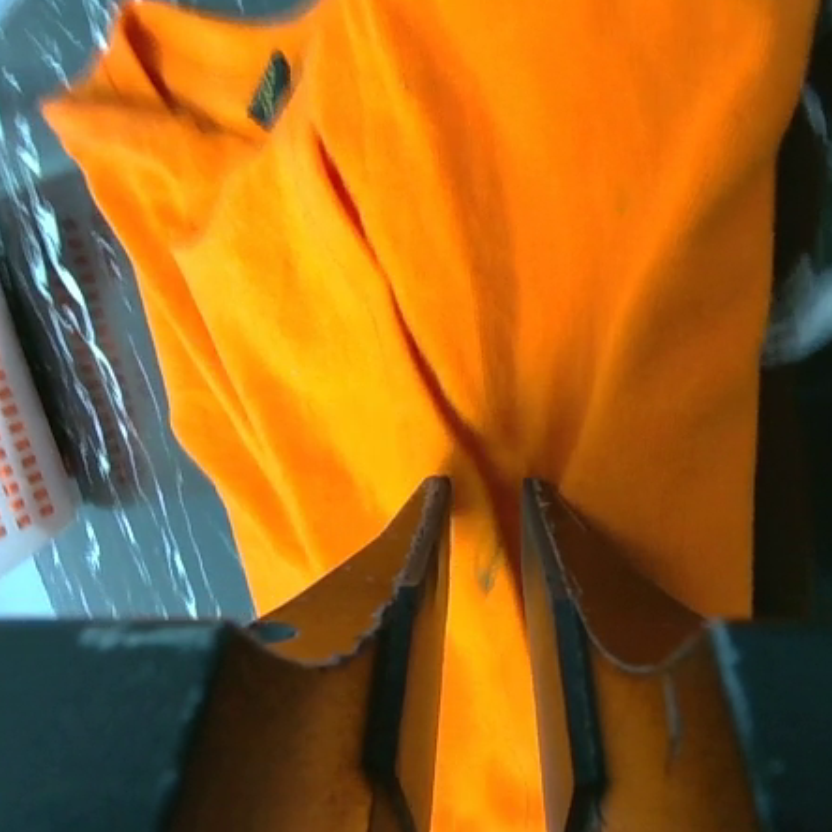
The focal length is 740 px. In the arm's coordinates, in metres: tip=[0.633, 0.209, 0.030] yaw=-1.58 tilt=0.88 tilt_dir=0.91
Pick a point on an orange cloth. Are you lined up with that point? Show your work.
Orange cloth: at (482, 265)
Going straight down, the gripper lands at: (484, 491)
Offset right in the image ≈ 0.003 m
Offset up in the image ≈ 0.047 m
Image right, in the arm's axes = (cos(yaw), sin(yaw)) = (cos(-1.58), sin(-1.58)) = (-0.009, -1.000)
Image up, in the arm's axes = (-sin(yaw), cos(yaw)) = (1.000, -0.009)
Move = offset right * image right + offset up * image up = 0.003 * (-0.009, -1.000) + 0.047 * (1.000, -0.009) = (0.047, -0.003) m
Target = tip + move = (0.633, 0.209) + (0.047, -0.003) = (0.680, 0.206) m
Distance to move = sqrt(0.047^2 + (-0.003)^2) = 0.047 m
Lined up (within 0.02 m)? 0.047 >= 0.02, so no
